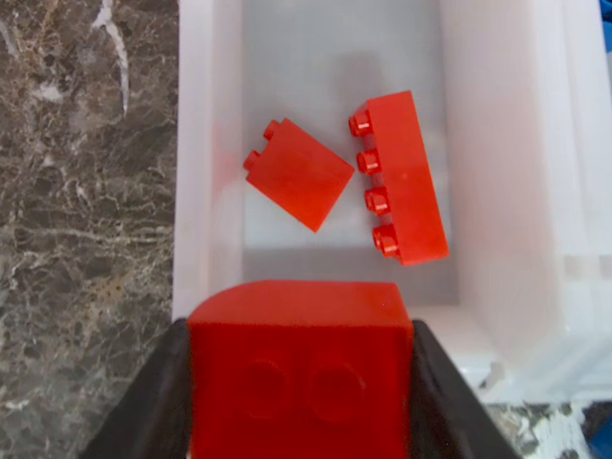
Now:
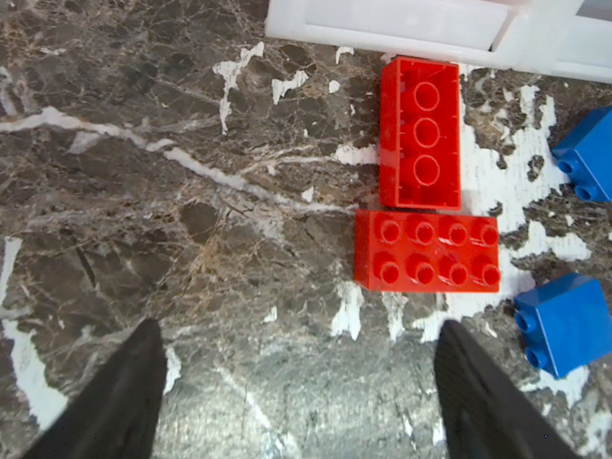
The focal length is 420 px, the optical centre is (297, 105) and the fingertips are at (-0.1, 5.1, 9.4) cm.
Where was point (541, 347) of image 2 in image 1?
out of view
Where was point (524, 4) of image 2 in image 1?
[512, 363]
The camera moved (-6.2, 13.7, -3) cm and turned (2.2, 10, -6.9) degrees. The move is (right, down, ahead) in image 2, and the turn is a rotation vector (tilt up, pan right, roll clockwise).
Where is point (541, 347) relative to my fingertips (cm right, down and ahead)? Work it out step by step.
Same point in image 1: out of view, so can't triangulate
Estimated depth ≈ 19.9 cm
Right of the camera ≈ 11.6 cm
Down from the camera ≈ 10.8 cm
From the fingertips = (right, down, depth) − fingertips = (11.6, 10.8, 19.9) − (-0.1, 5.1, 9.4) = (11.7, 5.7, 10.5) cm
Is that point where the fingertips would close? no
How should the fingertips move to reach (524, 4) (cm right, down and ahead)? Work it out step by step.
Same point in image 1: (512, 363)
Lens distortion: small
Without the rotation = (512, 363) rotated by (-2.2, -10, 6.9) degrees = (399, 387)
Parallax in y = 387 − 4 = 383 px
Pixels from centre = 387 − 105 = 282 px
Depth = (focal length × move down − pixels from centre × move ahead) ÷ parallax = (420 × 13.7 − 282 × (-3)) ÷ 383 = (5754 − (-846)) ÷ 383 = 6600 ÷ 383 = 17.2 cm
Right of the camera ≈ 9.4 cm
Down from the camera ≈ -3.9 cm
From the fingertips = (right, down, depth) − fingertips = (9.4, -3.9, 17.2) − (-0.1, 5.1, 9.4) = (9.5, -9.0, 7.8) cm
Is that point where the fingertips would close? no
